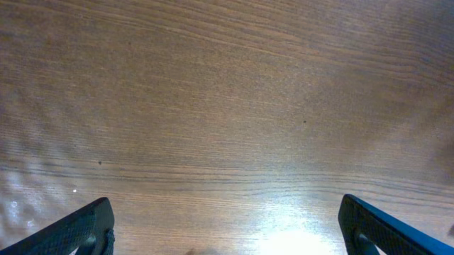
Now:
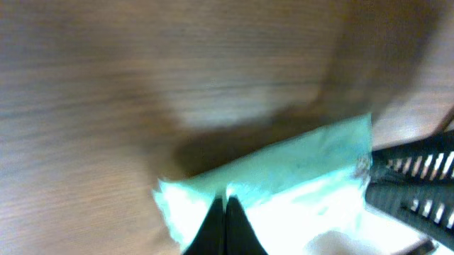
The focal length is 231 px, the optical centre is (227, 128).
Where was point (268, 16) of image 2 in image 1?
[356, 158]
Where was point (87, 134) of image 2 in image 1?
[298, 186]
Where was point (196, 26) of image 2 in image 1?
[334, 160]
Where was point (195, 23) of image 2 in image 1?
[334, 159]
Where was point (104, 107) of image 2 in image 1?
[305, 179]
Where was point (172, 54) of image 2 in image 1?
[326, 166]
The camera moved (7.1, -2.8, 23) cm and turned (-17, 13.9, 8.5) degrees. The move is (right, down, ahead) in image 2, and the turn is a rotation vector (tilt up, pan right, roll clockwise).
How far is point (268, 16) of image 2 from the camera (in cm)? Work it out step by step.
Same point in image 1: (356, 158)
Lens distortion: small
Corrected for the turn = (356, 158) rotated by (17, -13.9, -8.5) degrees = (289, 75)
Parallax in y = 75 - 16 = 59 px
Pixels from centre = 75 - 128 = -53 px
Depth = (focal length · move down - pixels from centre · move ahead) / parallax = (231 · (-2.8) - (-53) · 23) / 59 = (-646.8 - (-1219)) / 59 = 572.2 / 59 = 9.7 cm
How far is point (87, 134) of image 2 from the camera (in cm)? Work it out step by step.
Same point in image 1: (298, 186)
Lens distortion: small
Corrected for the turn = (298, 186) rotated by (17, -13.9, -8.5) degrees = (241, 109)
Parallax in x = 241 - 87 = 154 px
Pixels from centre = 241 - 227 = 14 px
Depth = (focal length · move right - pixels from centre · move ahead) / parallax = (231 · 7.1 - 14 · 23) / 154 = (1640.1 - 322) / 154 = 1318.1 / 154 = 8.6 cm
